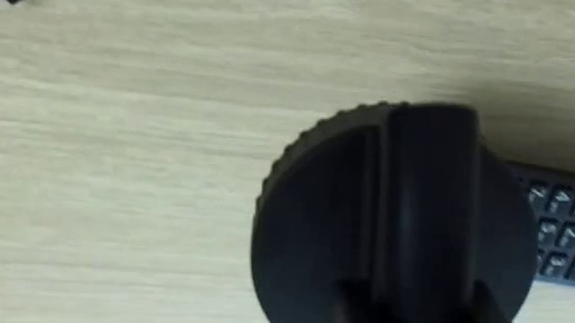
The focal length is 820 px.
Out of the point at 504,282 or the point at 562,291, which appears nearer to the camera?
the point at 504,282

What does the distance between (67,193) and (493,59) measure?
17.6cm

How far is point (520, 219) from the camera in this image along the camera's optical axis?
0.187 metres

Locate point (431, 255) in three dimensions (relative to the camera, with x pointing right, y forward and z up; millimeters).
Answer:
(26, 148, -17)

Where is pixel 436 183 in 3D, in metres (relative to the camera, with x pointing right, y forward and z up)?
(0.027, 0.150, -0.004)

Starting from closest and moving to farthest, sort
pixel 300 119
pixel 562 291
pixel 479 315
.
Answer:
pixel 479 315 → pixel 300 119 → pixel 562 291

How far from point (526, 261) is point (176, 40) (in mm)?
166

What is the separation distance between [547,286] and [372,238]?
9.31 inches

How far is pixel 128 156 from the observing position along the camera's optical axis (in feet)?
1.066

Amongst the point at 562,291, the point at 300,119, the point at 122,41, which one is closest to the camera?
the point at 122,41

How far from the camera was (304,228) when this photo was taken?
181 mm

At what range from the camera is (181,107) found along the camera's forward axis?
1.044 feet

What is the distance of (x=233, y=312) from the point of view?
364 millimetres

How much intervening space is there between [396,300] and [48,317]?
247 mm

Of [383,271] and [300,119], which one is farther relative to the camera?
[300,119]

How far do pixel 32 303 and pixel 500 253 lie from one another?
23.6 cm

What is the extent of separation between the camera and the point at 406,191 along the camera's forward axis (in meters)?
0.149

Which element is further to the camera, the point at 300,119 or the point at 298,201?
the point at 300,119

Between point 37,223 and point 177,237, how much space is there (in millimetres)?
58

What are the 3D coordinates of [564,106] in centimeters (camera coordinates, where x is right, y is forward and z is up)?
(11.0, 33.3, 2.1)

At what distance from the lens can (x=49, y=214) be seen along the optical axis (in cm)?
33.4

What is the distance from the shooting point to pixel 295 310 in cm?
18.6

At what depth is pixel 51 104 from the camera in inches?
12.31
